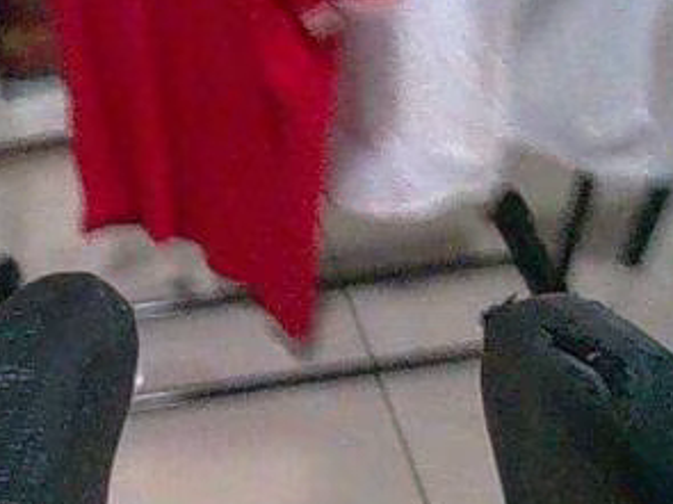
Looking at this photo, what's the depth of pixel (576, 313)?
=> ~3.7 in
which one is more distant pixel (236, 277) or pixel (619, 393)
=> Pixel (236, 277)
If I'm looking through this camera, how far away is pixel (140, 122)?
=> ~32.9 in
